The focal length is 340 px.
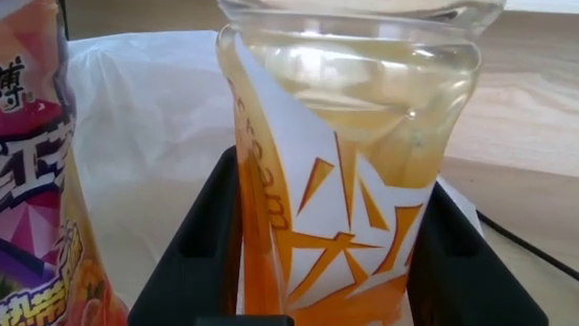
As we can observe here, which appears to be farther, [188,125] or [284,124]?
[188,125]

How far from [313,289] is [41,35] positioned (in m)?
0.097

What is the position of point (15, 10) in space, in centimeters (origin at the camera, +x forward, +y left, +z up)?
(8.2, 6.5, 3.6)

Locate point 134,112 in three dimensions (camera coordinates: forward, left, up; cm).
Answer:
(21.2, 9.5, 3.1)

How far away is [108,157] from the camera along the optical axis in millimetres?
222

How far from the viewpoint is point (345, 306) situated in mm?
87

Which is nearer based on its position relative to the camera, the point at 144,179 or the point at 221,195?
the point at 221,195

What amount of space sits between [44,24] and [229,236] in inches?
2.95

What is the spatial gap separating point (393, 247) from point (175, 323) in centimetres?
5.0

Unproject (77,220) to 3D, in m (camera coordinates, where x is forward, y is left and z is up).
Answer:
(0.119, 0.073, -0.020)

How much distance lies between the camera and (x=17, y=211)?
0.097 m

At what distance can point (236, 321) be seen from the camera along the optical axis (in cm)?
6.2

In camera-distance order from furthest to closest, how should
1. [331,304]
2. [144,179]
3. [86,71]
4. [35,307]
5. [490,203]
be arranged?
[490,203]
[144,179]
[86,71]
[35,307]
[331,304]

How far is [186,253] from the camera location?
0.265 ft

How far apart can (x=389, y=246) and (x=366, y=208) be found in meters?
0.012

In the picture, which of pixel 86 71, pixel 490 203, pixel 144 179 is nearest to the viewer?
pixel 86 71

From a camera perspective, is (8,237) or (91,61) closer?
(8,237)

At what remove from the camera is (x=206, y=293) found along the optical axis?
7.0cm

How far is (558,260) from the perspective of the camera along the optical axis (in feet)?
0.836

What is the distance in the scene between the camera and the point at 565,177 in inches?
14.70

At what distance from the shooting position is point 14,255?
3.95 inches

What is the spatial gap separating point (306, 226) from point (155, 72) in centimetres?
16.3
